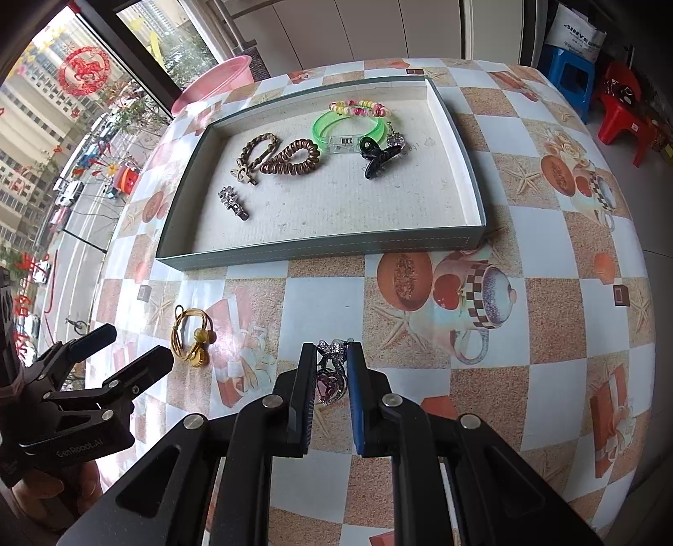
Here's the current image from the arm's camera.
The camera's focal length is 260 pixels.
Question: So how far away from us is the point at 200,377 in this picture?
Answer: 20.6 cm.

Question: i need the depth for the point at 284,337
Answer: 19.6 cm.

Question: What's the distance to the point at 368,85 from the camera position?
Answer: 22.9 cm.

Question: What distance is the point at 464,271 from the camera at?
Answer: 17.4 cm.

